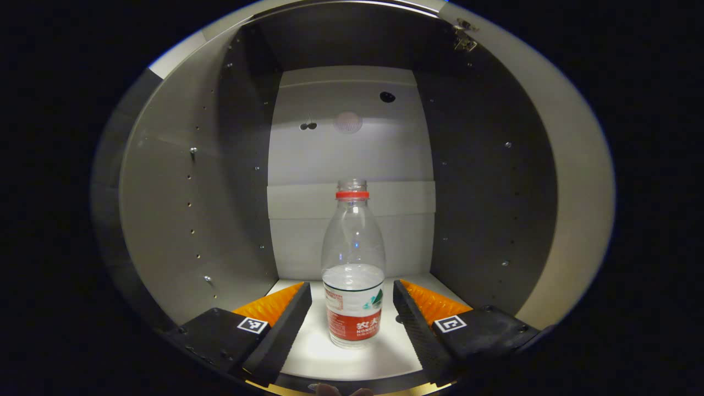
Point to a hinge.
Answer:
(465,41)

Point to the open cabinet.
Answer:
[165, 220]

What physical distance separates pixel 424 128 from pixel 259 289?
1.655 feet

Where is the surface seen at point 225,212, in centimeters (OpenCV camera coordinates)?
(-16.5, 2.0, 19.1)

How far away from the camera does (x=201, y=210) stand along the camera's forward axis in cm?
14.3

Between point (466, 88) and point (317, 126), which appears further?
point (317, 126)

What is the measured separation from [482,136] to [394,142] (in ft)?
0.625

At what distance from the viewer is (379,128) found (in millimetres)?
342

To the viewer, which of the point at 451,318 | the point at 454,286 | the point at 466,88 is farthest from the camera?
the point at 454,286

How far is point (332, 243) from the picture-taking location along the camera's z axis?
0.525 feet

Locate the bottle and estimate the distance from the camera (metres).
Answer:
[353,275], 0.143 metres

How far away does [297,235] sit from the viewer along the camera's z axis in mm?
325

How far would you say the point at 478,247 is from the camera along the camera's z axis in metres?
0.199

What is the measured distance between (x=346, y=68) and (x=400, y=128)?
0.814 feet

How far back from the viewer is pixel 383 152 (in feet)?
1.119

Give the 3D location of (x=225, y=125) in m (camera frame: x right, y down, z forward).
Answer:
(-0.171, -0.116, 0.177)

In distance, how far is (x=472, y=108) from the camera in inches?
7.26

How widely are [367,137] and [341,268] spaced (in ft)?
0.955

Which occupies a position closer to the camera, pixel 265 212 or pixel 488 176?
pixel 488 176

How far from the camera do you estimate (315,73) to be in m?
0.337
